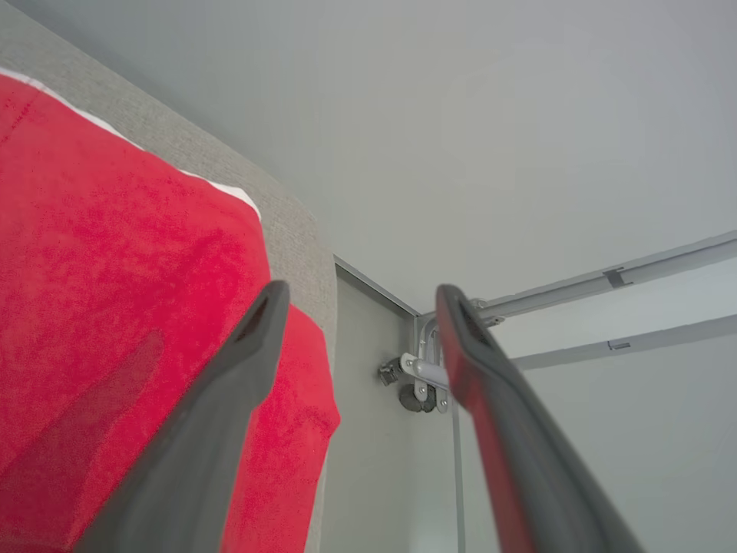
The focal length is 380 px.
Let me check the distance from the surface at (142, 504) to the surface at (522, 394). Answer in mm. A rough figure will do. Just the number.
65
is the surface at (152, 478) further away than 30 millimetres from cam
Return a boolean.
true
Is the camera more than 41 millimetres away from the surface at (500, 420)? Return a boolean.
true
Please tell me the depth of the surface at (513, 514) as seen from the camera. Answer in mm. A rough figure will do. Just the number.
60
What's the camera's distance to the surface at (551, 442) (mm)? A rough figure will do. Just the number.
64
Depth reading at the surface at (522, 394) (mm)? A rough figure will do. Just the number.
72
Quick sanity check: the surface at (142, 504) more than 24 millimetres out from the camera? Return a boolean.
true
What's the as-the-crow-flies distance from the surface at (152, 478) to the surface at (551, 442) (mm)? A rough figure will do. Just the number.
63
